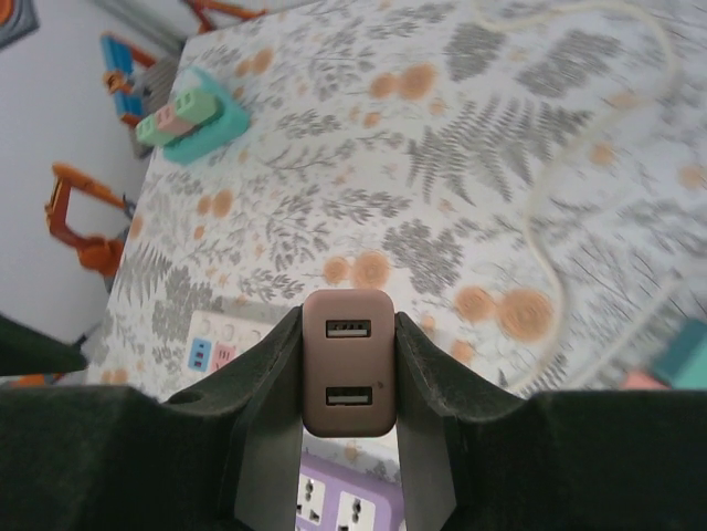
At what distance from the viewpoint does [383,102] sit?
0.45 m

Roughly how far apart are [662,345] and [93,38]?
33.47 inches

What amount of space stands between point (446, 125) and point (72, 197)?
2.039 feet

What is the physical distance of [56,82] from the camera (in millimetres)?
660

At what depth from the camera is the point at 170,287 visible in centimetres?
60.3

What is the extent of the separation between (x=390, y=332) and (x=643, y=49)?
0.33m

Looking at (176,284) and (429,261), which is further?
(176,284)

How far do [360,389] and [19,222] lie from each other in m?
0.74

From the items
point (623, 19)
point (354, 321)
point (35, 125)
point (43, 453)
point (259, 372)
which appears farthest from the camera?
point (35, 125)

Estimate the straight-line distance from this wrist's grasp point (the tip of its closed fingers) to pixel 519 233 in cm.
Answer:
23.5

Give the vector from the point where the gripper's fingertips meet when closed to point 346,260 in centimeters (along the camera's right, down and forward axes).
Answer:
(-0.8, -2.2, 28.5)

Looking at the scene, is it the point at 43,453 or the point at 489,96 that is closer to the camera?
the point at 43,453

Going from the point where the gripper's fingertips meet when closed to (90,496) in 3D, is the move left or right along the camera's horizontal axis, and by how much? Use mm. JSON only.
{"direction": "left", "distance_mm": 17}

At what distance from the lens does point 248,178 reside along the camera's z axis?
0.55 m

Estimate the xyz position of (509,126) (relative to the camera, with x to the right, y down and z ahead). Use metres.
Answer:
(0.130, -0.115, 0.364)

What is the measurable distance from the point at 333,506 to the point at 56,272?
610 millimetres

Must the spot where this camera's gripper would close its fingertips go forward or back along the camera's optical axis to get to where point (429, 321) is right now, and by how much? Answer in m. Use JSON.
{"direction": "forward", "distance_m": 0.219}

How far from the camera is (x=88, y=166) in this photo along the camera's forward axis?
2.339 feet

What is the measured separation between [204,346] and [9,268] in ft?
1.30

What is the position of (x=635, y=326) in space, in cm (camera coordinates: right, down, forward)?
(18.4, 4.1, 28.3)

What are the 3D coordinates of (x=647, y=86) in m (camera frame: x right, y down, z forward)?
(0.210, -0.127, 0.309)

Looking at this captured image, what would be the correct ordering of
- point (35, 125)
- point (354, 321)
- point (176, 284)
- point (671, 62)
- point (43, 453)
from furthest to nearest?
point (35, 125) → point (176, 284) → point (671, 62) → point (354, 321) → point (43, 453)

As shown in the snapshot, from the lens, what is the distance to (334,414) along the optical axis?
4.59 inches

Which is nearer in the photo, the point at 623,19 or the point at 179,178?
the point at 623,19

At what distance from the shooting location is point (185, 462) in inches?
1.77

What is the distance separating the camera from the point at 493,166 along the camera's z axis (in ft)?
1.20

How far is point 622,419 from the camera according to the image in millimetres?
33
